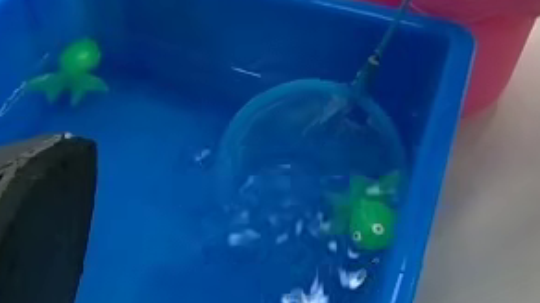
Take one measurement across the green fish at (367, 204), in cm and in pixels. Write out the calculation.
Physical size ~ 3.0 cm
Edges: (367, 178), (367, 250)
Size in the image = 250 - 178 = 72 px
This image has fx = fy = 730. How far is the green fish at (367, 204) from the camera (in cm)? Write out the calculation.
Distance = focal length * physical size / size in the image = 730 * 3.0 / 72 = 30.4 cm
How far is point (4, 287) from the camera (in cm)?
6.5
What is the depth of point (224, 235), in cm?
28.4
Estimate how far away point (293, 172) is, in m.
0.307
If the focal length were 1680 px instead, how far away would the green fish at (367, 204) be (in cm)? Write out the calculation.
Distance = focal length * physical size / size in the image = 1680 * 3.0 / 72 = 70.0 cm
